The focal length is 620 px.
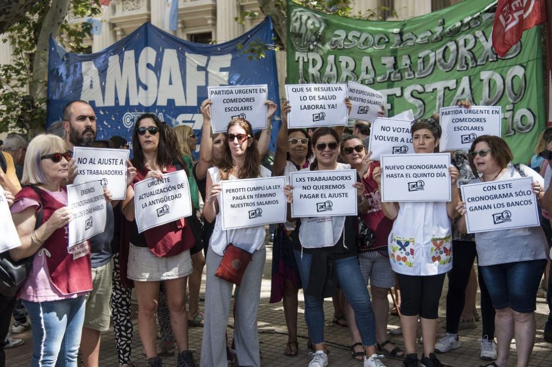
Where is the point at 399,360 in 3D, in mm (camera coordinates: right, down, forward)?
(1004, 1437, 5023)

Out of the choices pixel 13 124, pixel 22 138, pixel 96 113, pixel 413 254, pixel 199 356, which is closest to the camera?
pixel 413 254

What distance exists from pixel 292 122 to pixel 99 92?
4068 millimetres

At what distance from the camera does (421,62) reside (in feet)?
20.4

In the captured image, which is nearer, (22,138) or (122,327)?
(122,327)

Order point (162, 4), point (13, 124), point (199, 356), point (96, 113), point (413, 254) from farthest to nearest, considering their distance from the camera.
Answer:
point (162, 4), point (13, 124), point (96, 113), point (199, 356), point (413, 254)

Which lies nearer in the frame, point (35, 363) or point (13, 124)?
point (35, 363)

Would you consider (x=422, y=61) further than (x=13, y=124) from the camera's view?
No

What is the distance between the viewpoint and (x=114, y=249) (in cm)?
511

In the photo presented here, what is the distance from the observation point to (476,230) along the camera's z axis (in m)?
4.31

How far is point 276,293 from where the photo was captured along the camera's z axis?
520 cm

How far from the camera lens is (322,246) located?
185 inches

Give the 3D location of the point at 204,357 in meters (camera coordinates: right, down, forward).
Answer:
(-0.52, 1.27, 4.52)

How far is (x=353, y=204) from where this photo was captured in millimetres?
4688

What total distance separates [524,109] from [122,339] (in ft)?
13.1

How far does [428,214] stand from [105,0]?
27.9 ft

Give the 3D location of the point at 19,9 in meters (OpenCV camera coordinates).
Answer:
(-3.20, -2.17, 7.71)

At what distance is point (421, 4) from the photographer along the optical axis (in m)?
20.7

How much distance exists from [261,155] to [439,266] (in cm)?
160

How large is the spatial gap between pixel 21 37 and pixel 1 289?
8869mm

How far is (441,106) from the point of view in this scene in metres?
6.12

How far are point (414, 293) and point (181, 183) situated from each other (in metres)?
1.89

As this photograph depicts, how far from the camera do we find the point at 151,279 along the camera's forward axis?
14.8 ft
